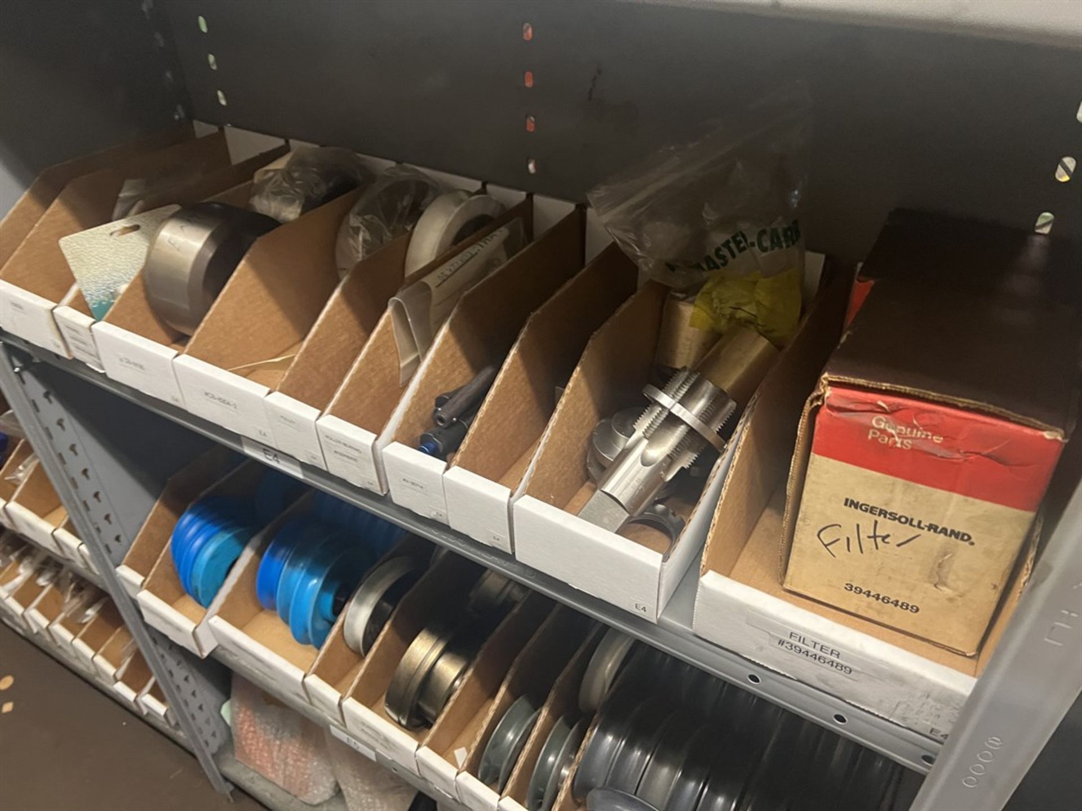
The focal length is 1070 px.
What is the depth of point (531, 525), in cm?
58.6
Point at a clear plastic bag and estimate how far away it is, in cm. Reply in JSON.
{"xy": [724, 216], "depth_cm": 67.0}
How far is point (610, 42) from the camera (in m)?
0.69
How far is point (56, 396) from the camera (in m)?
0.94
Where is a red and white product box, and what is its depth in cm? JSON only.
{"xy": [917, 512], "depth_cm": 49.0}
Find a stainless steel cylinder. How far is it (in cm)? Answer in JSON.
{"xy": [197, 258], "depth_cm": 74.4}
